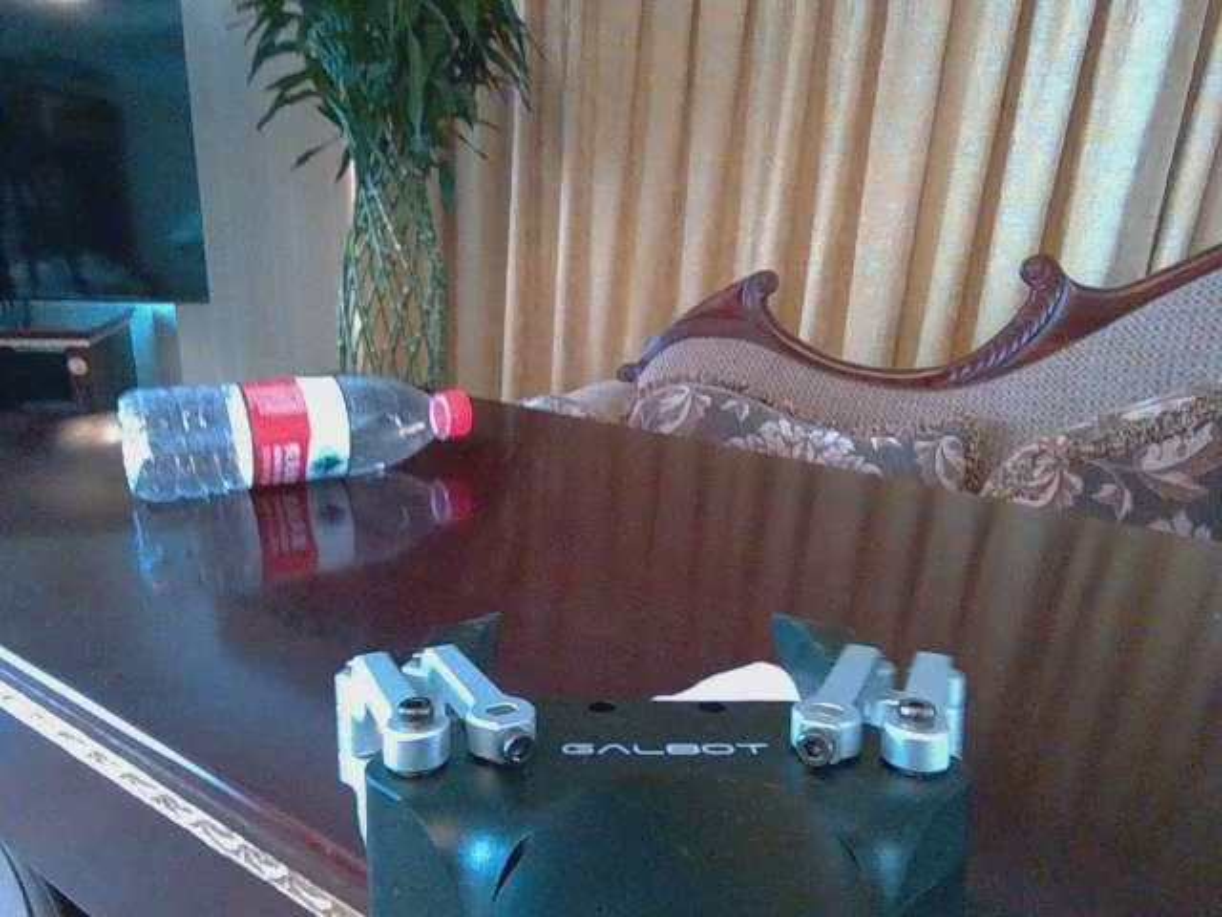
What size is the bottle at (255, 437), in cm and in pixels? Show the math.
True size: about 20.5 cm
Edge pixels: (123, 448), (473, 420)
Size in pixels = sqrt((473 - 123)^2 + (448 - 420)^2) = 351 px
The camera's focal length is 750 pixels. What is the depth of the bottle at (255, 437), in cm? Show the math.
Distance = focal length * true size / size in pixels = 750 * 20.5 / 351 = 43.8 cm
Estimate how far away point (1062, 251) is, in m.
1.844
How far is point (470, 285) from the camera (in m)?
2.730
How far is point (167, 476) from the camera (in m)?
0.407
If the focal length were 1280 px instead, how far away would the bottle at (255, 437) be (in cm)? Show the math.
Distance = focal length * true size / size in pixels = 1280 * 20.5 / 351 = 74.8 cm
